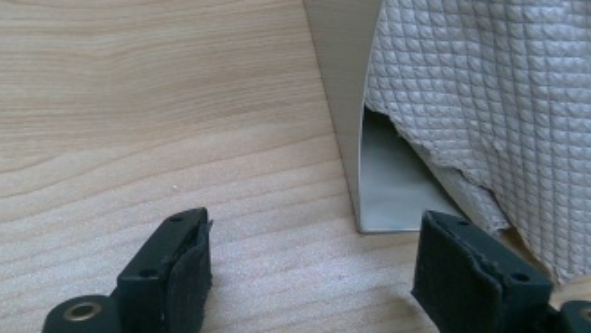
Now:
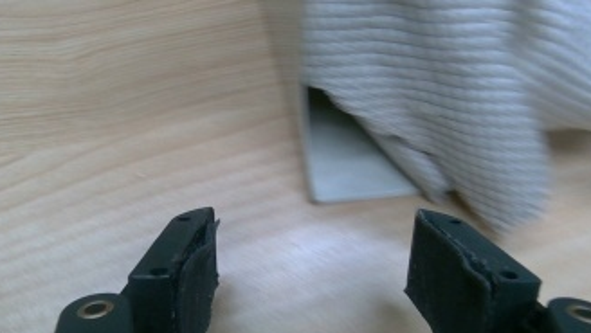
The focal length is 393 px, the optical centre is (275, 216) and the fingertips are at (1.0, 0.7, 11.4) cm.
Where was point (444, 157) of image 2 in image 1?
[502, 193]
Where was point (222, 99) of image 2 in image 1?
[265, 111]
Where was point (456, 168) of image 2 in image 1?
[514, 205]
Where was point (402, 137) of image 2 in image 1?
[461, 170]
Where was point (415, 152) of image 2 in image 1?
[471, 185]
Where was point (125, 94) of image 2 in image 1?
[162, 97]
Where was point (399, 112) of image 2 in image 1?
[461, 143]
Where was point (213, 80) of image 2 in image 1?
[255, 89]
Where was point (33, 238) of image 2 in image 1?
[58, 248]
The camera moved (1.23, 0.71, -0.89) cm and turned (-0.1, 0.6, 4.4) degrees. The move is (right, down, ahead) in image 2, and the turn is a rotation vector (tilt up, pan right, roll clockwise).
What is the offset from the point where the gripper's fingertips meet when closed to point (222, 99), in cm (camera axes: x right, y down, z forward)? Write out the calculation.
In image 1: (265, 111)
Lens distortion: small
With the camera's turn undone = (265, 111) rotated by (0.1, -0.6, -4.4) degrees = (253, 111)
Parallax in x = 253 - 222 = 31 px
Pixels from centre = 253 - 275 = -22 px
Depth = (focal length * move right - pixels from centre * move ahead) / parallax = (393 * 1.23 - (-22) * (-0.89)) / 31 = (483.39 - 19.58) / 31 = 463.81 / 31 = 15.0 cm
Right of the camera = (x - centre x) * depth / focal length = (222 - 275) * 15.0 / 393 = -2.0 cm
Down from the camera = (y - centre y) * depth / focal length = (99 - 216) * 15.0 / 393 = -4.5 cm
From the fingertips = (right, down, depth) - fingertips = (-2.0, -4.5, 15.0) - (1.0, 0.7, 11.4) = (-3.0, -5.2, 3.6) cm
Between the fingers? no
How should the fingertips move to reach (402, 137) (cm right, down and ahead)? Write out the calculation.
In image 1: (461, 170)
Lens distortion: small
With the camera's turn undone = (461, 170) rotated by (0.1, -0.6, -4.4) degrees = (452, 156)
Parallax in x = 452 - 402 = 50 px
Pixels from centre = 452 - 275 = 177 px
Depth = (focal length * move right - pixels from centre * move ahead) / parallax = (393 * 1.23 - 177 * (-0.89)) / 50 = (483.39 - (-157.53)) / 50 = 640.92 / 50 = 12.8 cm
Right of the camera = (x - centre x) * depth / focal length = (402 - 275) * 12.8 / 393 = 4.1 cm
Down from the camera = (y - centre y) * depth / focal length = (137 - 216) * 12.8 / 393 = -2.6 cm
From the fingertips = (right, down, depth) - fingertips = (4.1, -2.6, 12.8) - (1.0, 0.7, 11.4) = (3.1, -3.3, 1.4) cm
Between the fingers? no
